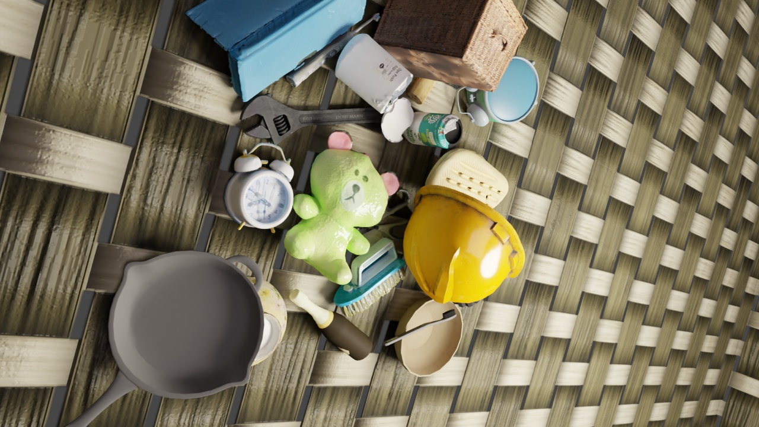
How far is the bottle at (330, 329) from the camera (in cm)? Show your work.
Edge pixels: (291, 290), (368, 356)
True size across the line of sight ≈ 16.3 cm
Size in pixels = √((368 − 291)² + (356 − 290)²) = 101 px
Focal length ≈ 540 px
Distance from the camera = focal length × true size ÷ size in pixels = 540 × 16.3 ÷ 101 = 87.1 cm
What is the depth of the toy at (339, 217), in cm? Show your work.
Edge pixels: (365, 153), (308, 264)
True size across the line of sight ≈ 18.8 cm
Size in pixels = √((365 − 308)² + (264 − 153)²) = 125 px
Distance from the camera = focal length × true size ÷ size in pixels = 540 × 18.8 ÷ 125 = 81.2 cm
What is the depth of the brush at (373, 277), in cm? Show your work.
Edge pixels: (335, 304), (397, 255)
True size across the line of sight ≈ 13.2 cm
Size in pixels = √((397 − 335)² + (304 − 255)²) = 79 px
Distance from the camera = focal length × true size ÷ size in pixels = 540 × 13.2 ÷ 79 = 90.2 cm
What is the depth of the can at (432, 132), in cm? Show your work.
Edge pixels: (407, 128), (461, 137)
True size across the line of sight ≈ 9.0 cm
Size in pixels = √((461 − 407)² + (137 − 128)²) = 55 px
Distance from the camera = focal length × true size ÷ size in pixels = 540 × 9.0 ÷ 55 = 88.4 cm
